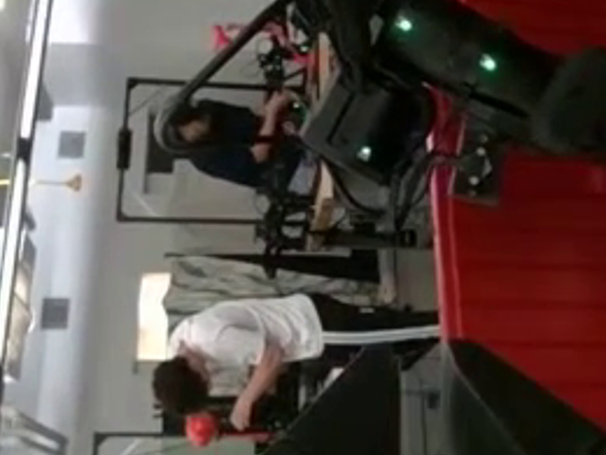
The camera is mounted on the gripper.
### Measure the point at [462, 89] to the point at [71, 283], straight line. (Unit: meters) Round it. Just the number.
4.4

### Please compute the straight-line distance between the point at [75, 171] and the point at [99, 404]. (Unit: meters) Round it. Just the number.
1.4

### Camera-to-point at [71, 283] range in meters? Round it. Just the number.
4.6

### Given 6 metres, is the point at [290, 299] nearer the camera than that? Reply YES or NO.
YES

